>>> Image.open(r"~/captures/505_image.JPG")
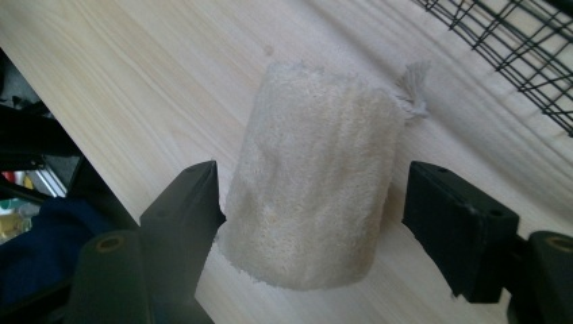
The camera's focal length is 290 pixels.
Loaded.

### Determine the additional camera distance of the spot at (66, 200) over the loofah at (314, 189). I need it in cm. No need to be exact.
23 centimeters.

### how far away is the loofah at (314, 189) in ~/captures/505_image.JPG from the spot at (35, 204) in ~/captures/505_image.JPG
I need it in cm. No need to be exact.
149 centimeters.

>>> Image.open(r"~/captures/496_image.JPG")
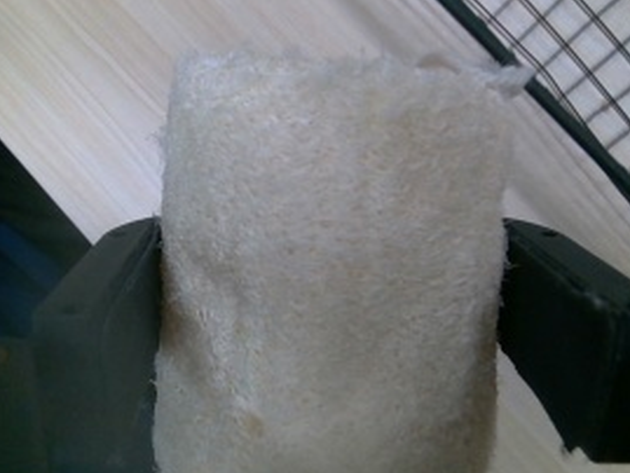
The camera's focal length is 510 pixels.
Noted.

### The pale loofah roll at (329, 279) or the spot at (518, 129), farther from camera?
The spot at (518, 129).

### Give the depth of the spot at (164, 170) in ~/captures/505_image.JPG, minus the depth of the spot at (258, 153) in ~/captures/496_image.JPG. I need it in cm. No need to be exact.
12 centimeters.

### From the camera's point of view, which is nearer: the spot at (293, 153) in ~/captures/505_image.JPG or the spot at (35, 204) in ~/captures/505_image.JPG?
The spot at (293, 153) in ~/captures/505_image.JPG.

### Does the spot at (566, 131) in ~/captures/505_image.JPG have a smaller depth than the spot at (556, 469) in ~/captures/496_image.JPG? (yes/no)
Yes.

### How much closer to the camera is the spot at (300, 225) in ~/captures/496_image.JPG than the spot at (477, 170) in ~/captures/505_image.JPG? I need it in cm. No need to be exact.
5 centimeters.

